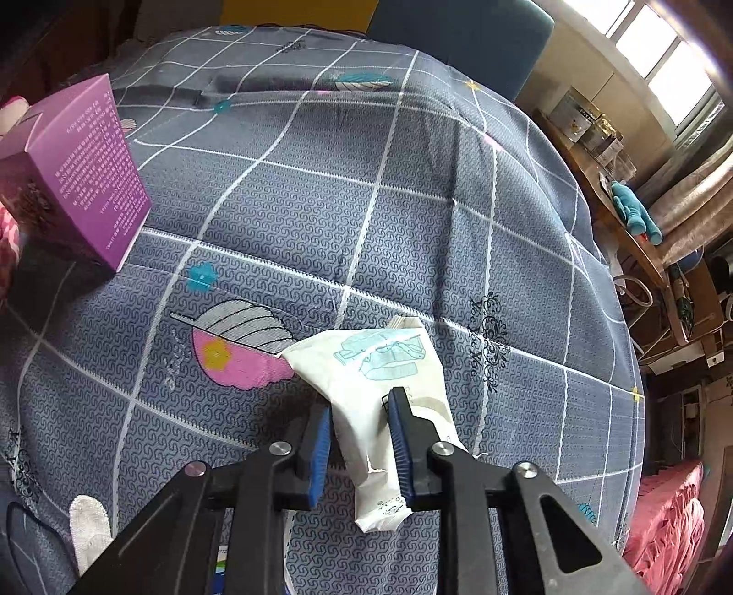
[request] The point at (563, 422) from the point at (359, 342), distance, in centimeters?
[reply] about 19.7 cm
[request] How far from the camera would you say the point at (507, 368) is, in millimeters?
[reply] about 183 mm
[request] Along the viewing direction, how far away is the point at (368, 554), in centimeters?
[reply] about 11.7 cm
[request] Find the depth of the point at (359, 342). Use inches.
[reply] about 5.1 in
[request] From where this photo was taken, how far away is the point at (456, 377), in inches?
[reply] about 6.7 in
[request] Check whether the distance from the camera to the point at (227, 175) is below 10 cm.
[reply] no
